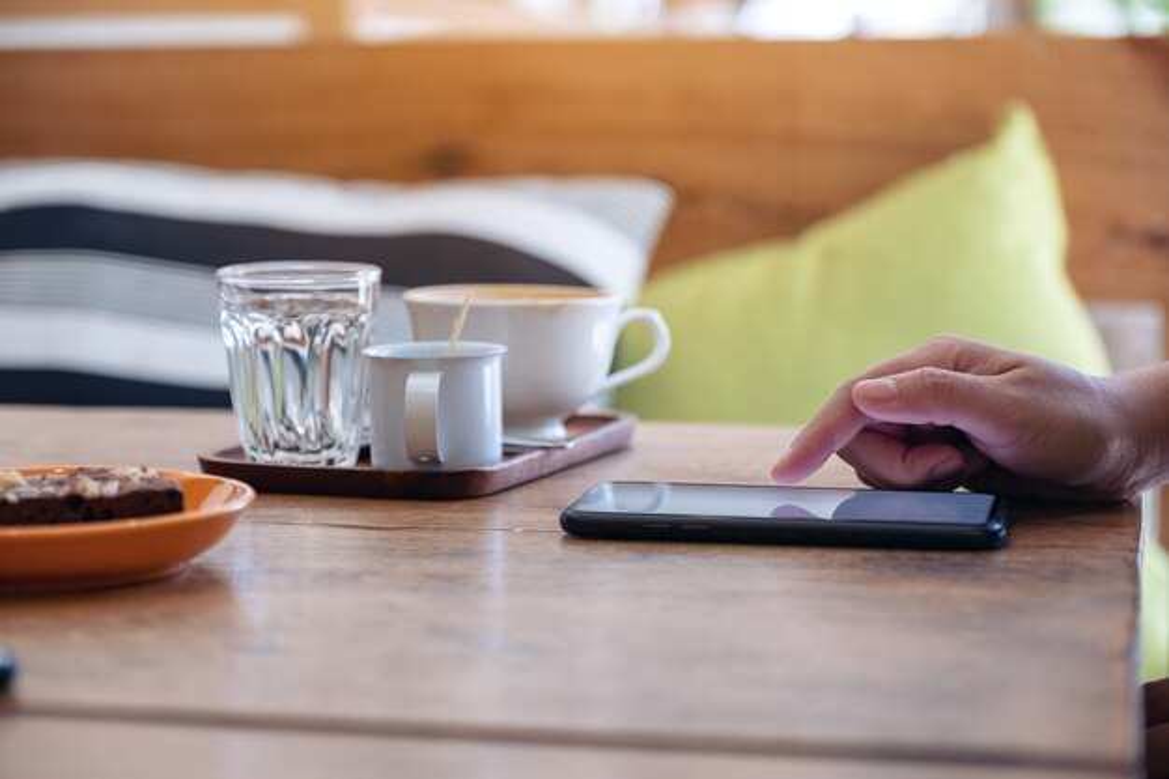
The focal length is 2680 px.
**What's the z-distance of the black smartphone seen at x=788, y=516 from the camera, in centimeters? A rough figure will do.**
roughly 98 centimeters

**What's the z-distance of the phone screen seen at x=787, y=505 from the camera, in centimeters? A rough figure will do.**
roughly 101 centimeters

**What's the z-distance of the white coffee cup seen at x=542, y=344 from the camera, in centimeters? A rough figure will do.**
roughly 116 centimeters

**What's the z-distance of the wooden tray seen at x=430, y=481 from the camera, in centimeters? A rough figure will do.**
roughly 107 centimeters

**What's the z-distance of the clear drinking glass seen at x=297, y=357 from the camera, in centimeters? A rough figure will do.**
roughly 112 centimeters

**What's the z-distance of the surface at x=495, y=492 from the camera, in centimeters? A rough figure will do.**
roughly 109 centimeters

